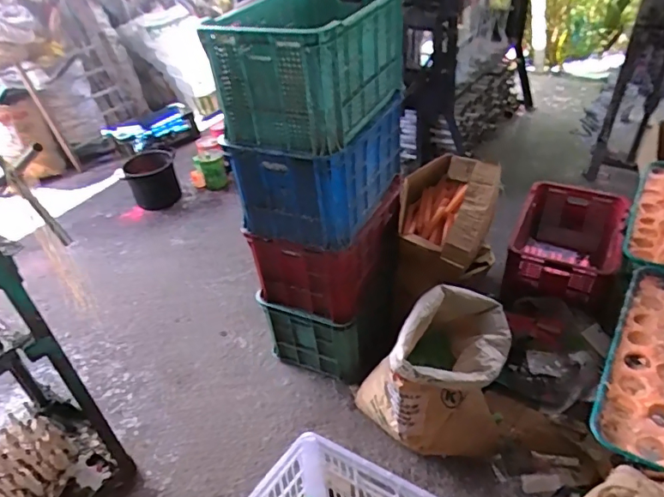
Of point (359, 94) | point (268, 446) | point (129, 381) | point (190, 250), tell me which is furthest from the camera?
point (190, 250)

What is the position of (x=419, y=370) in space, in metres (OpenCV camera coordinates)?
(0.203, 0.285, 1.165)

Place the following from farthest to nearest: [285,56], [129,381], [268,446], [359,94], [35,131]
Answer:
[35,131] > [129,381] > [268,446] > [359,94] > [285,56]

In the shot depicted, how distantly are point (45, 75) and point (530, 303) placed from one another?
7.695ft

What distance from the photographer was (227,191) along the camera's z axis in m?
2.35

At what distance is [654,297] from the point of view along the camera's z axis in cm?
91.8

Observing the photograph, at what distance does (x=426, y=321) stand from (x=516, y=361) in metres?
0.57

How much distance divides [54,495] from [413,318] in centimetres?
106.7

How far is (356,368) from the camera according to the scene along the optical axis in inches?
63.39

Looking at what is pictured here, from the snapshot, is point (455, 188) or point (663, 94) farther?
point (663, 94)

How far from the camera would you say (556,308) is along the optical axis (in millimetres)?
1675

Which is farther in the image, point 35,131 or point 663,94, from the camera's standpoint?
point 35,131

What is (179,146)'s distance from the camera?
2.77 meters

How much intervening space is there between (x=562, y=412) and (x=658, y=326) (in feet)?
2.13

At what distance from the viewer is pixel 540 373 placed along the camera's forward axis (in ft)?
4.91

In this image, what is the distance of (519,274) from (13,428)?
5.332 feet

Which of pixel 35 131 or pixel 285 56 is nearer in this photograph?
pixel 285 56

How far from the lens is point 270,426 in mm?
1478

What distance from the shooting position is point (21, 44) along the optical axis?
217.6 centimetres

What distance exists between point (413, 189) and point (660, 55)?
1.33 m

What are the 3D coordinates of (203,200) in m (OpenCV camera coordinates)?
(-0.585, -0.217, 2.275)

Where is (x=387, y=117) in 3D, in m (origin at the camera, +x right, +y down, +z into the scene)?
(0.157, -0.371, 1.416)

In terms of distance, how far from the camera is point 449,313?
4.448ft
